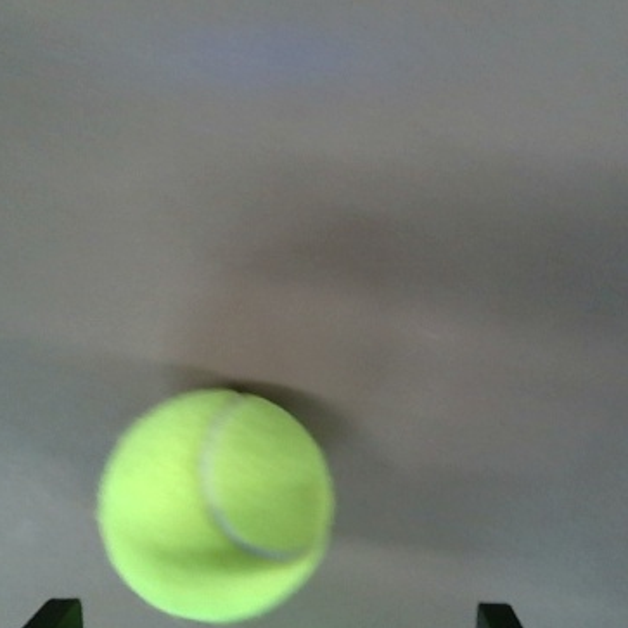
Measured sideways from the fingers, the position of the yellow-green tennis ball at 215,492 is 0.020 meters left.
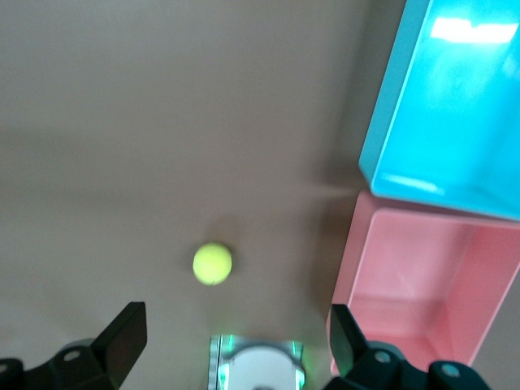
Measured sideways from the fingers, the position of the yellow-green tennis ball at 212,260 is 0.070 meters left.
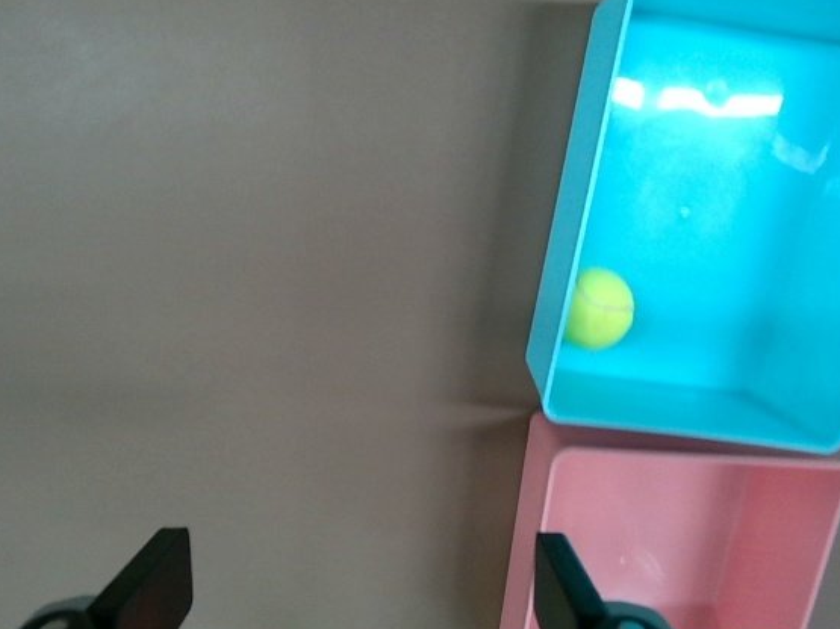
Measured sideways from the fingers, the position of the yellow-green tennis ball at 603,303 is 0.167 meters right.
